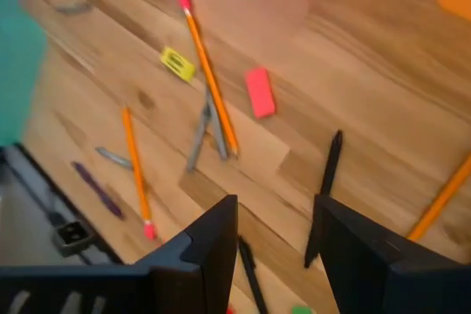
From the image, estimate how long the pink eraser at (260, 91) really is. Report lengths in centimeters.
In the real world, the longest dimension of the pink eraser at (260, 91) is about 5.2 cm.
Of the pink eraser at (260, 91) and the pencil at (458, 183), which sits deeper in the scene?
From the camera's viewpoint, the farther of the pink eraser at (260, 91) and the pencil at (458, 183) is the pink eraser.
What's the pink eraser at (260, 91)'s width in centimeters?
In reality, the pink eraser at (260, 91) is 2.5 cm wide.
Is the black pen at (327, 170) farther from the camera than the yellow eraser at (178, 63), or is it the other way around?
For the black pen at (327, 170) versus the yellow eraser at (178, 63), the deeper object is the yellow eraser.
